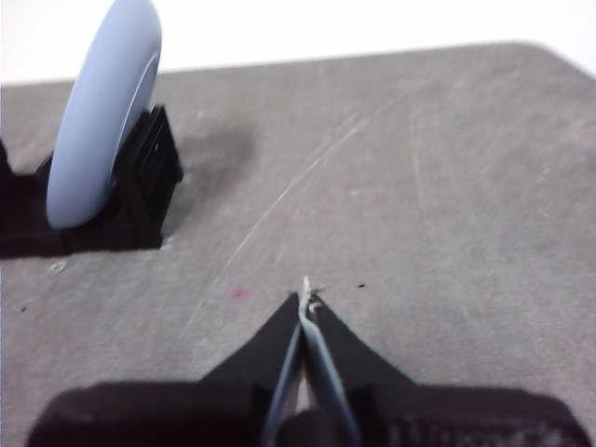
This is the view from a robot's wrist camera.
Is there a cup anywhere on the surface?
No, there's no cup in view.
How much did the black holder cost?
The photo can't tell me that.
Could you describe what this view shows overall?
A worn, speckled grey surface fills most of the view, with scratches and small marks on it. At the upper left, a pale blue disc-like object stands tilted in a black holder. Dark gripper parts with light-coloured tips reach in from the bottom edge.
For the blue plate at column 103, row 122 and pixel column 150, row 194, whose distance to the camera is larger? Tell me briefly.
Pixel column 150, row 194 is further.
